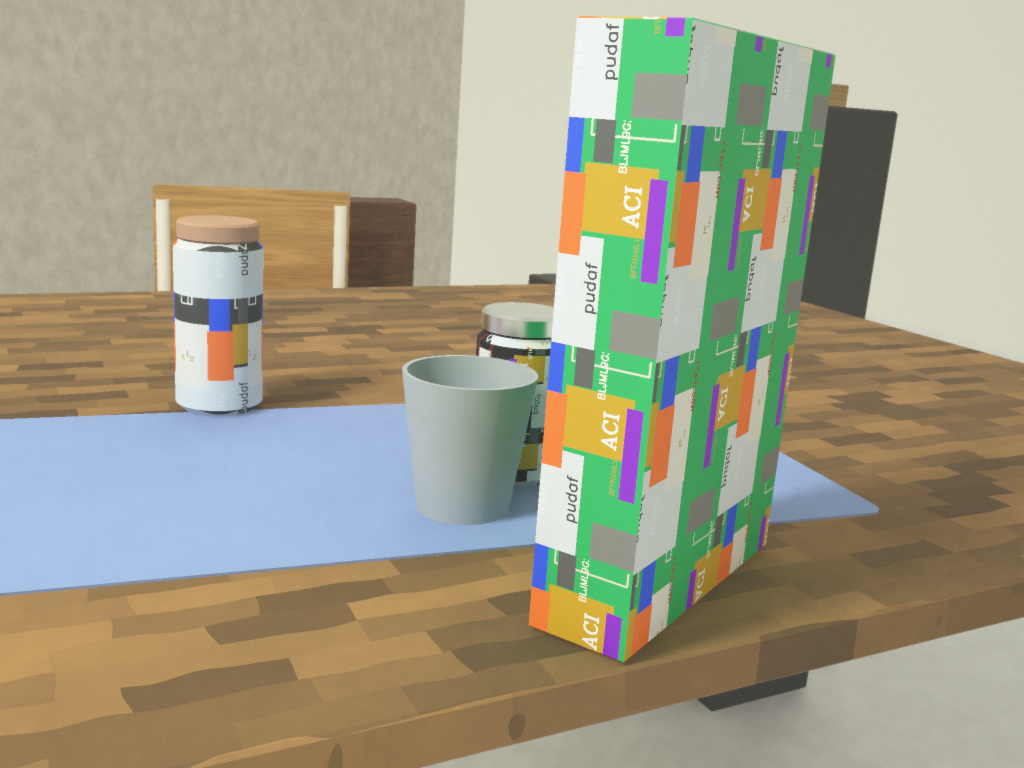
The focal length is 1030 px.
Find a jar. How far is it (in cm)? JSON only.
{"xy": [218, 314], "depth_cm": 79.0}
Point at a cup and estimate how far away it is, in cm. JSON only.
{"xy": [466, 434], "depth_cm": 61.5}
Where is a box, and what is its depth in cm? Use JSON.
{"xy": [671, 317], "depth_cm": 45.7}
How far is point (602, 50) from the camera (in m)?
0.441
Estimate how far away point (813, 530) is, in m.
0.675
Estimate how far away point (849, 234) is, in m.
1.760
